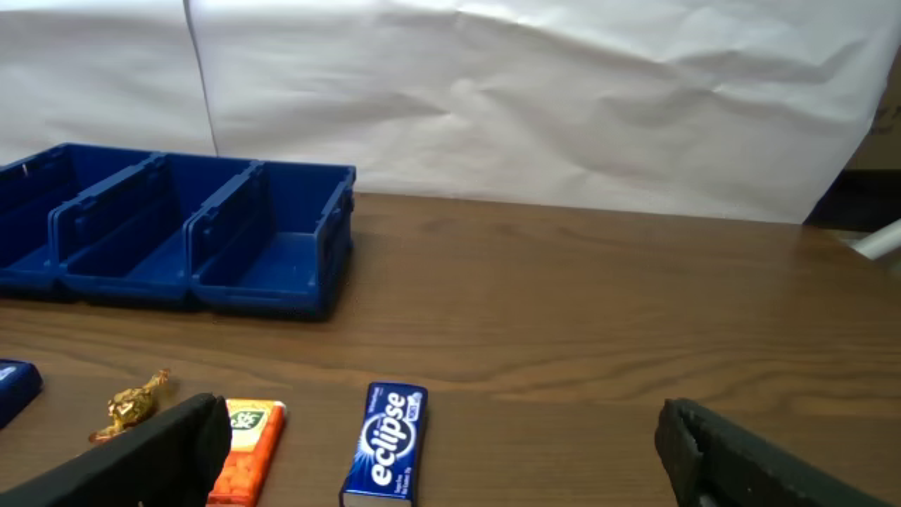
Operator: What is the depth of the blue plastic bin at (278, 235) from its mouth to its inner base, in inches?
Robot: 3 inches
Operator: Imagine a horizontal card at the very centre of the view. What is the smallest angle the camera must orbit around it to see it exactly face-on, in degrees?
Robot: 61 degrees
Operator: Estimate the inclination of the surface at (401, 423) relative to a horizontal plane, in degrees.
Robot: 4 degrees
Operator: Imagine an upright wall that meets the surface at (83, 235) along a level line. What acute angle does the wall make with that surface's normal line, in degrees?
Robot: 87 degrees
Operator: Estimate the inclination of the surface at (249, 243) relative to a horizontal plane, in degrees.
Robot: 86 degrees
